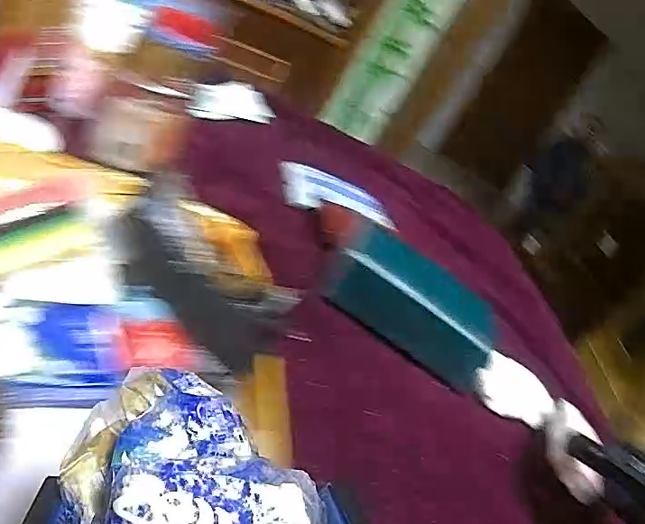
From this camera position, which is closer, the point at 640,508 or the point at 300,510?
the point at 300,510

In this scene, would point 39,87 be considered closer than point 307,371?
No

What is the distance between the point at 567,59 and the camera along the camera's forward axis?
4.527m

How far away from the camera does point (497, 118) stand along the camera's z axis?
15.831 feet

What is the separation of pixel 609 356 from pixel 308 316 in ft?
7.525

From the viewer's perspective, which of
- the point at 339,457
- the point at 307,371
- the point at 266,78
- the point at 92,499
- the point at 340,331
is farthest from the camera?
the point at 266,78

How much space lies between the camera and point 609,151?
3178 mm

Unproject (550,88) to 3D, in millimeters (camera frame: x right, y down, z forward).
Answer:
(2156, -1622, 4665)

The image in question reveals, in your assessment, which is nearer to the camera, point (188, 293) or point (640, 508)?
point (188, 293)

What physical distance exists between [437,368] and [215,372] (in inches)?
9.14

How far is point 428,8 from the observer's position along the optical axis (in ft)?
4.619

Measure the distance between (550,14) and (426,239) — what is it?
470.0 cm

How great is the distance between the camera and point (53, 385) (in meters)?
0.210

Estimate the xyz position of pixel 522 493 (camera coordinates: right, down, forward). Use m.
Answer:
(0.160, 0.166, 0.378)

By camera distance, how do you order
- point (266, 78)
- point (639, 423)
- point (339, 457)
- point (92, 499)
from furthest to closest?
point (639, 423) → point (266, 78) → point (339, 457) → point (92, 499)

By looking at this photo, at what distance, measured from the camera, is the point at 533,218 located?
11.377 ft

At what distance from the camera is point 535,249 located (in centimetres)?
347.5

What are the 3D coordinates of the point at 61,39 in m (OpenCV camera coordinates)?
(-0.213, -0.203, 0.419)

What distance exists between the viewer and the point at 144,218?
0.944 feet

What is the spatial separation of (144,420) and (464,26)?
4.737 feet

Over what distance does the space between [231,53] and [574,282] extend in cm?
266.1

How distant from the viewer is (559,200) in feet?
10.845

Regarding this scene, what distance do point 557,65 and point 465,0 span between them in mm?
3874
